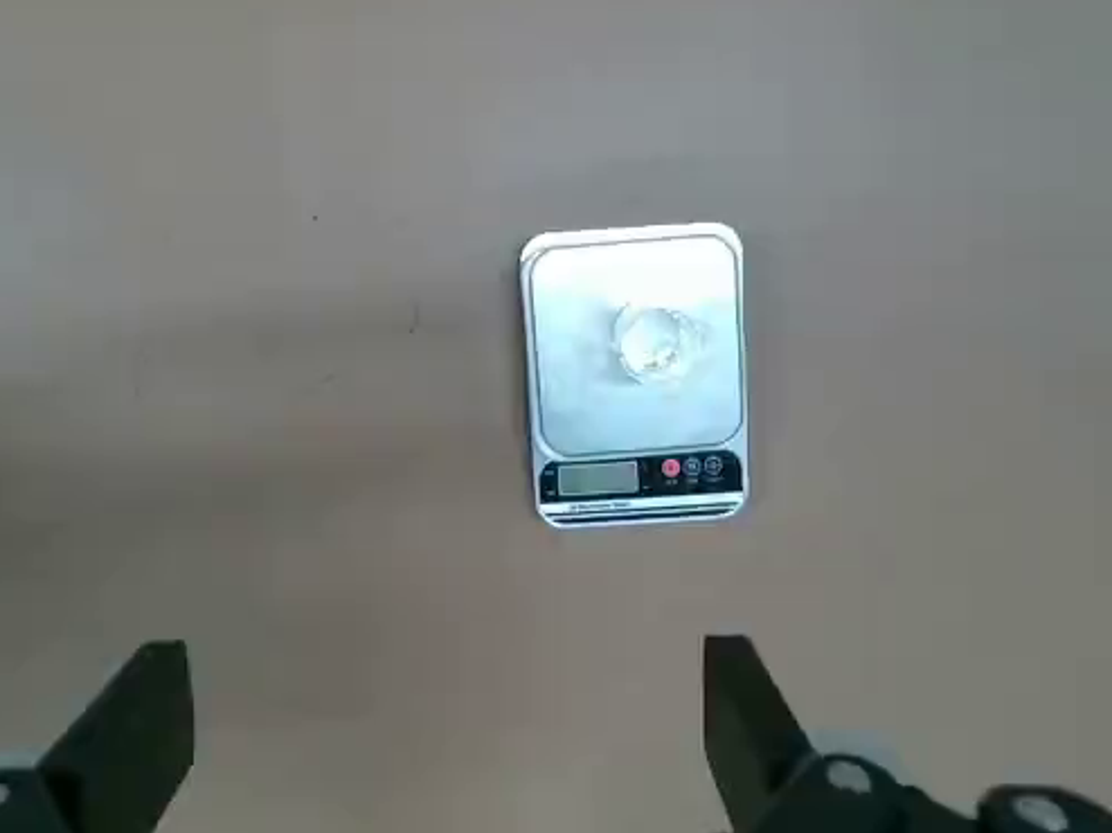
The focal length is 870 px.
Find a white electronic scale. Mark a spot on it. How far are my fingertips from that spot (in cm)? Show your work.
Where the fingertips would meet: at (454, 642), depth ~ 15.6 cm
White electronic scale: at (631, 467), depth ~ 59.0 cm
Ahead = object depth - fingertip depth = 59.0 - 15.6 = 43.4 cm
Right of the fingertips ~ 9.6 cm
Down from the fingertips ~ 3.3 cm
Total distance = sqrt(ahead**2 + right**2 + down**2) = sqrt(43.4**2 + 9.6**2 + 3.3**2) = 44.6 cm
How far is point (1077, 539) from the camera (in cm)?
61.6
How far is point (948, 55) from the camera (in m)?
0.576
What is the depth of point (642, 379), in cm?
57.6
